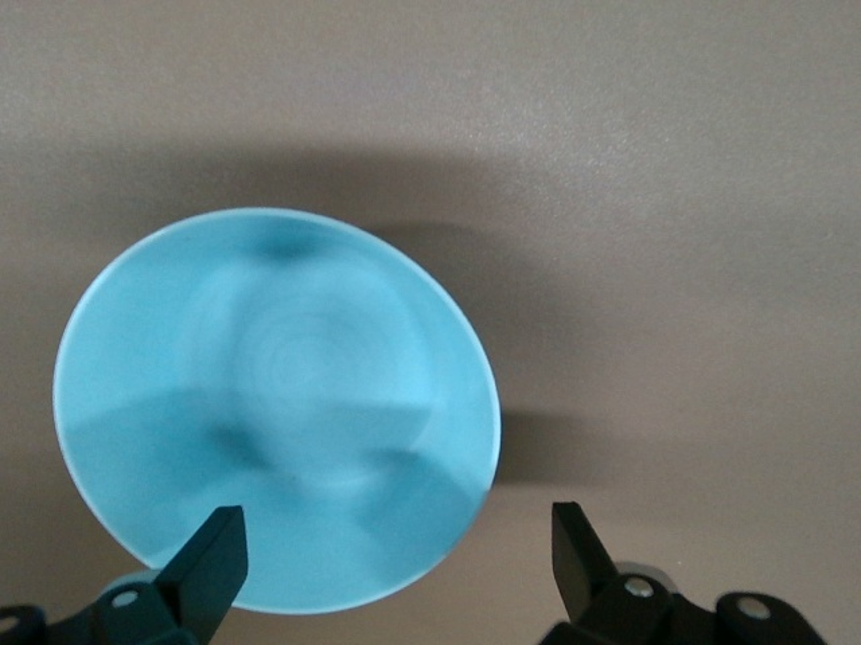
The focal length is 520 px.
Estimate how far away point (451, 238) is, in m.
0.168
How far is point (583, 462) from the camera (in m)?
0.189
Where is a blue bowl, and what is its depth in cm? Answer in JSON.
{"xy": [264, 362], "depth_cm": 17.9}
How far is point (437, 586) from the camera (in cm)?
20.6
